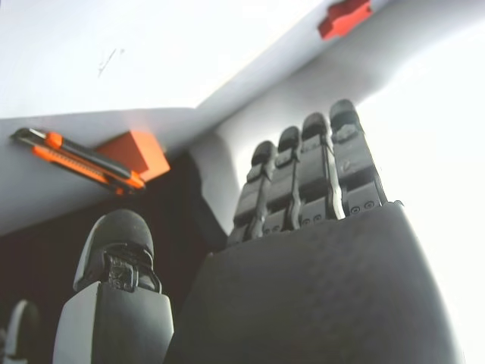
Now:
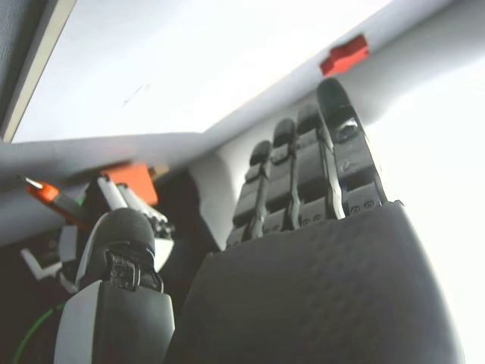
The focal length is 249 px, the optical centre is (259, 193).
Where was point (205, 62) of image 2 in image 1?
[183, 20]
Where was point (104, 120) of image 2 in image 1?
[83, 93]
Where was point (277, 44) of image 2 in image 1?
out of view
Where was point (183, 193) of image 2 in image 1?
[185, 175]
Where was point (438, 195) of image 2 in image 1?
[447, 167]
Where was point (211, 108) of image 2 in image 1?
[200, 78]
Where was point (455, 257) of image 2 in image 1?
[465, 232]
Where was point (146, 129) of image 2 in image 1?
[132, 103]
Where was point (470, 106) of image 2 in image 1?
[484, 68]
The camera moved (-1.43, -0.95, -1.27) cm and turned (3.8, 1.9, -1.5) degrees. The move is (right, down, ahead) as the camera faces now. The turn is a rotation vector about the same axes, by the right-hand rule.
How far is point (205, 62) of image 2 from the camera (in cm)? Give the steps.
Match in image 1: (183, 20)
Lens distortion: small
Corrected for the turn = (183, 20) rotated by (-3.8, -1.9, 1.5) degrees = (182, 40)
Parallax in x = 182 - 205 = -23 px
Pixels from centre = 182 - 259 = -77 px
Depth = (focal length * move right - pixels from centre * move ahead) / parallax = (249 * (-1.43) - (-77) * (-1.27)) / (-23) = (-356.07 - 97.79) / (-23) = -453.86 / (-23) = 19.7 cm
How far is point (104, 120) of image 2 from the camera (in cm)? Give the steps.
Match in image 1: (83, 93)
Lens distortion: small
Corrected for the turn = (83, 93) rotated by (-3.8, -1.9, 1.5) degrees = (77, 105)
Parallax in x = 77 - 104 = -27 px
Pixels from centre = 77 - 259 = -182 px
Depth = (focal length * move right - pixels from centre * move ahead) / parallax = (249 * (-1.43) - (-182) * (-1.27)) / (-27) = (-356.07 - 231.14) / (-27) = -587.21 / (-27) = 21.7 cm
